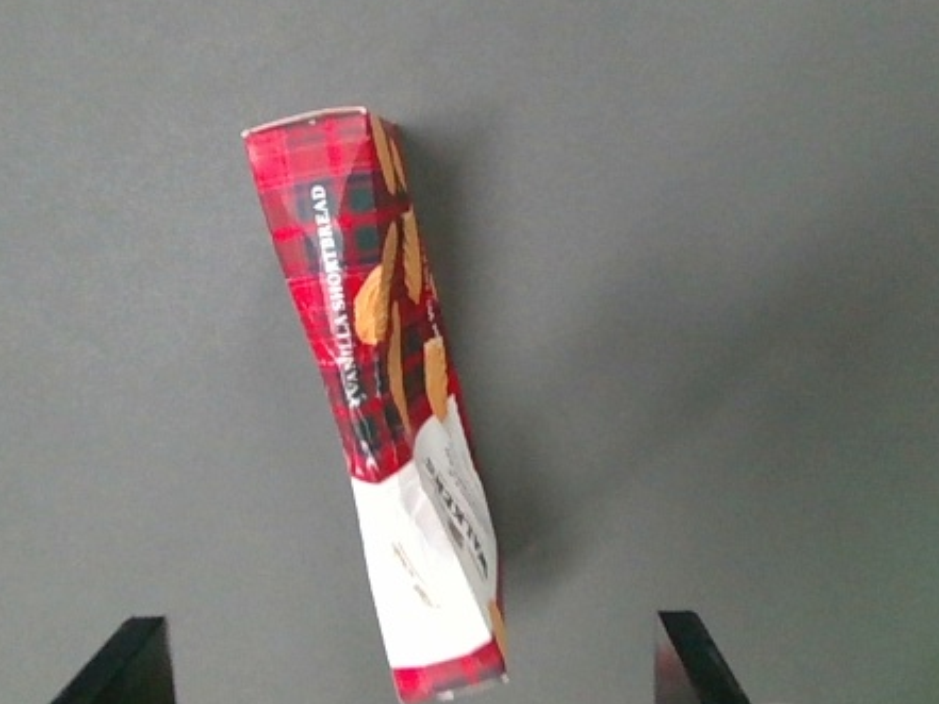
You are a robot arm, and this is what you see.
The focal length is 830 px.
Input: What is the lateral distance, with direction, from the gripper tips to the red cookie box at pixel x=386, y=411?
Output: 0.6 inches to the left
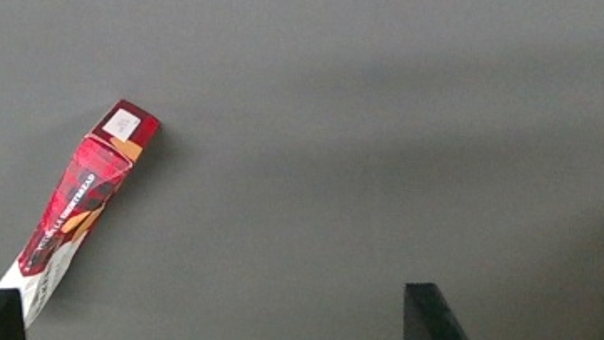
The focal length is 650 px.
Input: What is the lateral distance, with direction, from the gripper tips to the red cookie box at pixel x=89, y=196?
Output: 4.4 inches to the left
